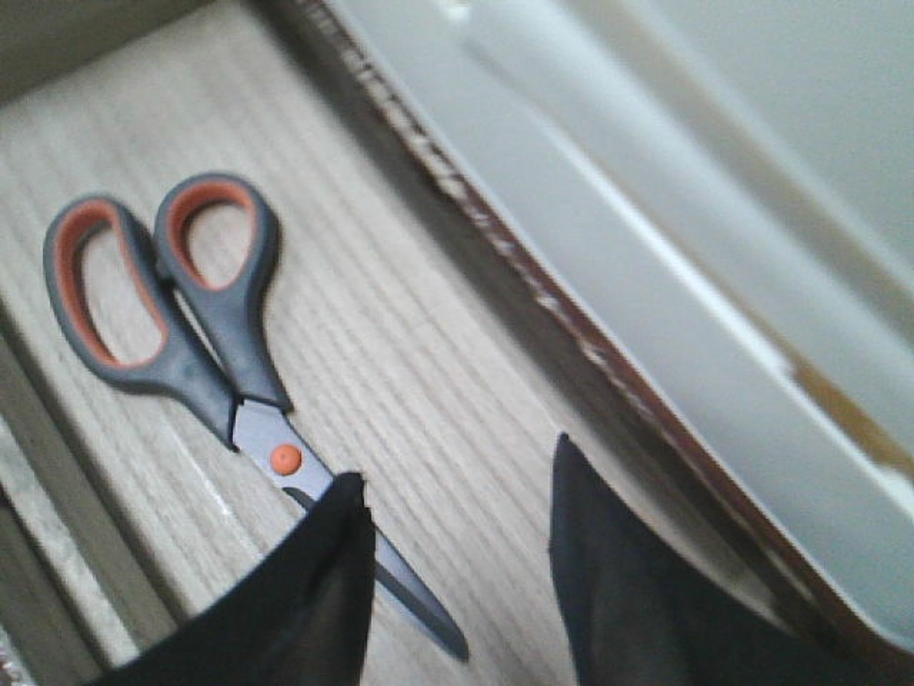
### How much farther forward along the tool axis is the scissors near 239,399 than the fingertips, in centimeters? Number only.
10.8

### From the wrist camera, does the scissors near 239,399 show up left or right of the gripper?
left

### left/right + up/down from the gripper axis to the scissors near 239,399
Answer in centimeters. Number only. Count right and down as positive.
[-7.3, 3.2]

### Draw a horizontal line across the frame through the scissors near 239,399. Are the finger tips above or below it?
below

